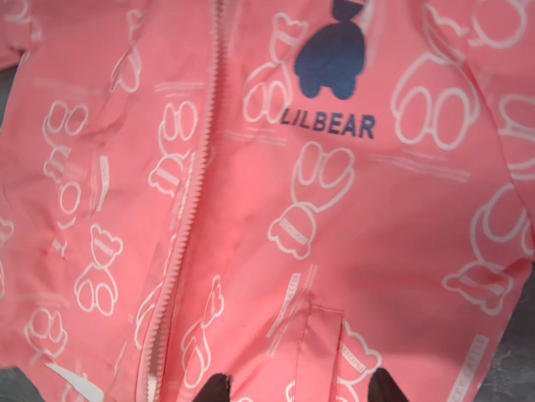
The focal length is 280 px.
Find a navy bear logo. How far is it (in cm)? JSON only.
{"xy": [330, 60], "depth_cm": 16.7}
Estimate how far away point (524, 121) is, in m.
0.134
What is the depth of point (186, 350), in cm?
19.6
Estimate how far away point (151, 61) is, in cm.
21.5
